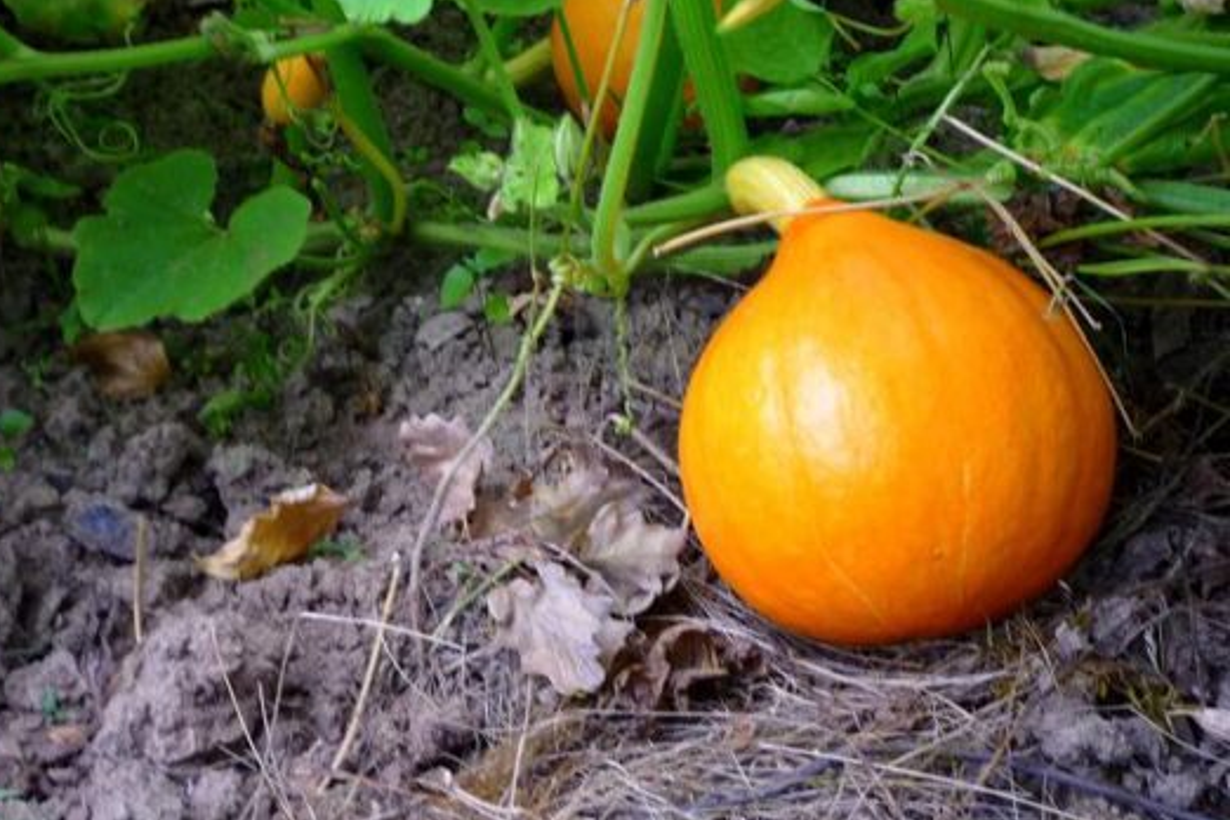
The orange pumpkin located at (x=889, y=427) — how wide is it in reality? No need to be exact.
19 cm
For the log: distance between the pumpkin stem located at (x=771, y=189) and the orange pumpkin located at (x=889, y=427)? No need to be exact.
15 cm
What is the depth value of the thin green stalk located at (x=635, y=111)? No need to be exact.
115 cm
